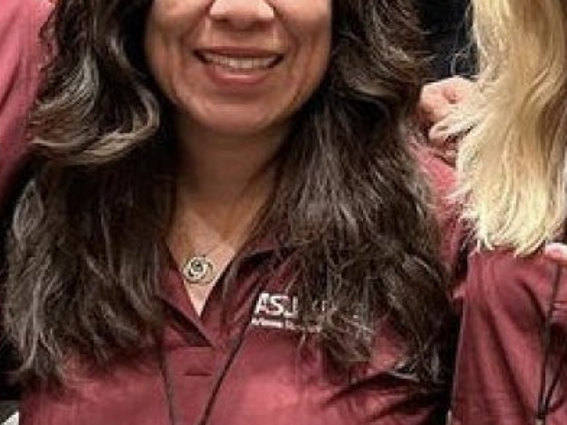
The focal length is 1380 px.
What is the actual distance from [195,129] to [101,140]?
0.13 metres

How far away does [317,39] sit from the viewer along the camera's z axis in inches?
61.3

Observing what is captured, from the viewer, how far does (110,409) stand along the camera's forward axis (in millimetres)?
1499

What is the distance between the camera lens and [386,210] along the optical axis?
157 cm

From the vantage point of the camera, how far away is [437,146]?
170cm

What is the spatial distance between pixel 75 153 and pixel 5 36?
0.20 metres

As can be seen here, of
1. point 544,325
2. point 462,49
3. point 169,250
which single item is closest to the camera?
point 544,325

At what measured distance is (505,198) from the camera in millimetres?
1431

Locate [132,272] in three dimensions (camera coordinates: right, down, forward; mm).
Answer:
(-170, 67, 1547)

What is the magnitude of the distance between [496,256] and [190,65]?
404 mm

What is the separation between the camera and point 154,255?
1.57m

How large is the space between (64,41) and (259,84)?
0.87 feet

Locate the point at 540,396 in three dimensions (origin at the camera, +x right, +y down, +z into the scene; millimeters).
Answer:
(246, 176, 1347)

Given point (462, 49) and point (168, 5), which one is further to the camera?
point (462, 49)

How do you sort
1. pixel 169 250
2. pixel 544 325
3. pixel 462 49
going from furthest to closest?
pixel 462 49 → pixel 169 250 → pixel 544 325

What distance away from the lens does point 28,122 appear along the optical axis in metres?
1.59

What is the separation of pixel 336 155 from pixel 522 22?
0.26 meters

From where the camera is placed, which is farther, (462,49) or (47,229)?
(462,49)

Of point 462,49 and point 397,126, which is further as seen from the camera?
point 462,49

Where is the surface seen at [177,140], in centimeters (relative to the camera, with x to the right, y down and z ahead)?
(-13, -9, 165)

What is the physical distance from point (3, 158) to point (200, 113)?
23cm

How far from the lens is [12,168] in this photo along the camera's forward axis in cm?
158

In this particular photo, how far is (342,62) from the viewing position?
5.25 ft
